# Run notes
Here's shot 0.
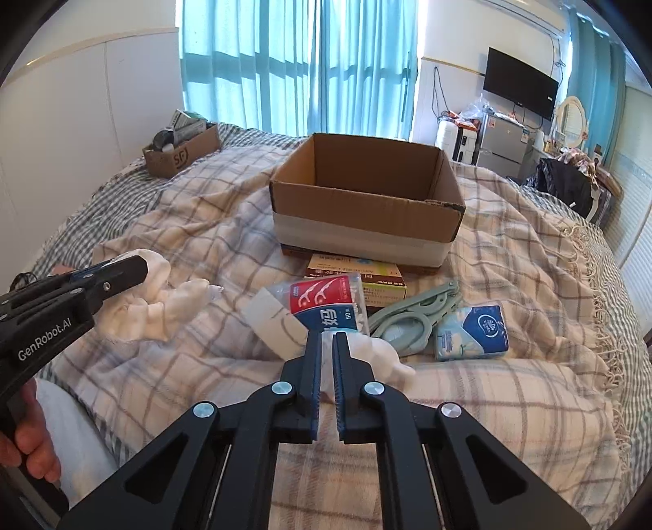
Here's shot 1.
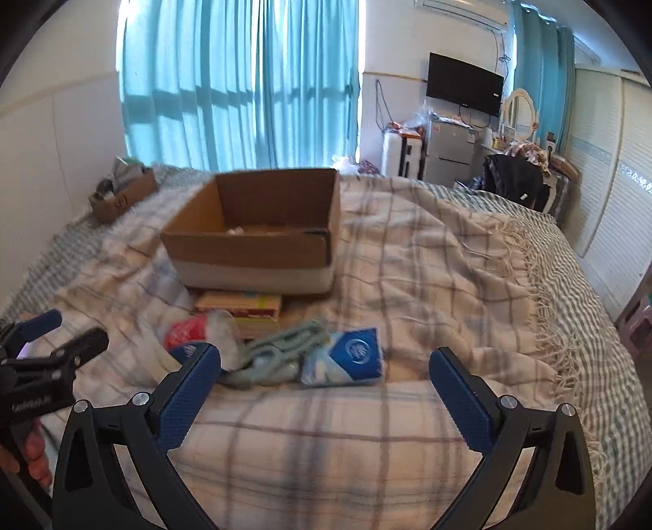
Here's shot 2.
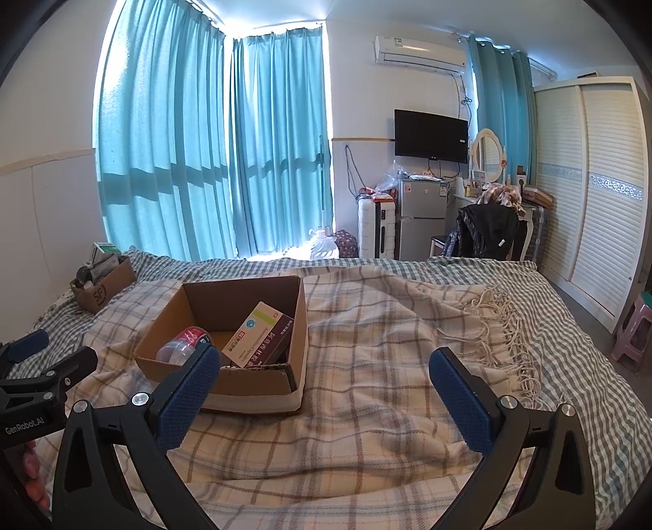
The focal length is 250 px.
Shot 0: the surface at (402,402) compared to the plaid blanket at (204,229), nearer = the surface at (402,402)
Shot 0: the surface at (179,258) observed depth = 33 centimetres
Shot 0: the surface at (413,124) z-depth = 185 centimetres
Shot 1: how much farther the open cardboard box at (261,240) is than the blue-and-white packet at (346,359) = 4 centimetres
